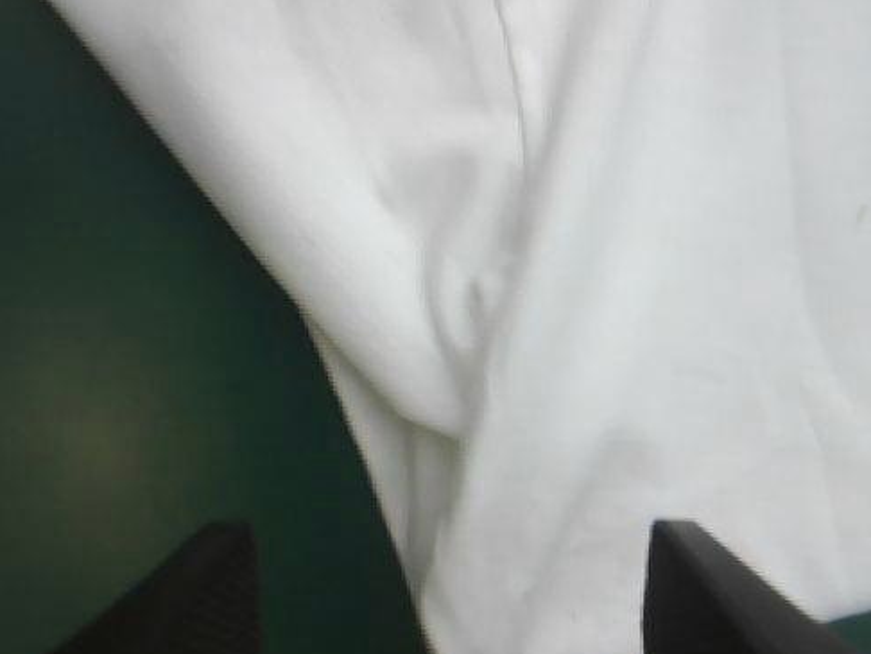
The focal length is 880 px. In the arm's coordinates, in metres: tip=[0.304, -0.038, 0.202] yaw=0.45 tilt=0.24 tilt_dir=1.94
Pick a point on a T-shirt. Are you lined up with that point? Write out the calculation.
T-shirt: at (690, 233)
Spot straight below the gripper: (443, 411)
Offset right in the picture ≈ 0.068 m
Offset up in the picture ≈ 0.046 m
Picture right, in the arm's axes = (cos(yaw), sin(yaw)) = (cos(0.45), sin(0.45)) = (0.900, 0.435)
Picture up, in the arm's axes = (-sin(yaw), cos(yaw)) = (-0.435, 0.900)
Move = offset right × picture right + offset up × picture up = 0.068 × (0.900, 0.435) + 0.046 × (-0.435, 0.900) = (0.041, 0.071) m
Goal = tip + move = (0.304, -0.038) + (0.041, 0.071) = (0.345, 0.033) m
Distance to move = √(0.041² + 0.071²) = 0.082 m
Lined up (within 0.02 m)? 0.082 ≥ 0.02, so no
